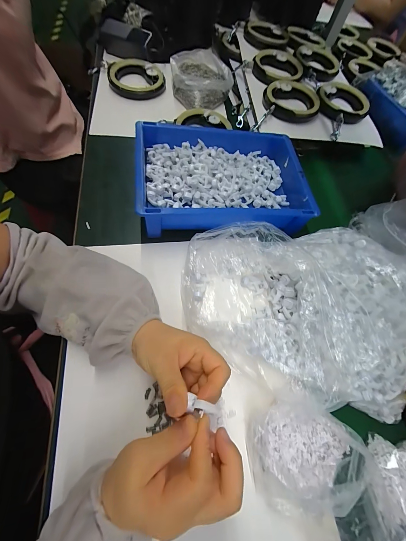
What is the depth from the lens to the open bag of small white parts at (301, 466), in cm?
26.5
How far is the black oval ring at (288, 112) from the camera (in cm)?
52.9
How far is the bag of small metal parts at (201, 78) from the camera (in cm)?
55.7
